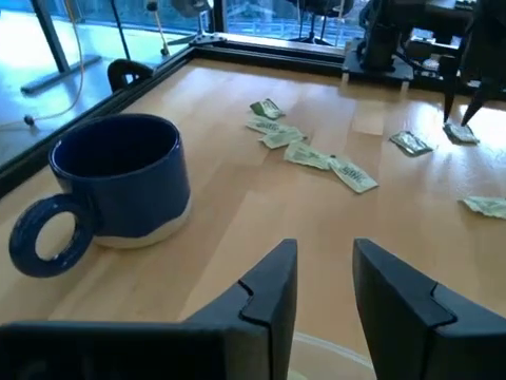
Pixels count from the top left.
Operator: Please say if the blue mug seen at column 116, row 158 is on the left or right of the tool.
Robot: Left for the blue mug.
Operator: Ignoring left-right and up-down, how far ahead of the fingers along the tool axis is the blue mug (metres)?
Robot: 0.239 m in the pointing direction.
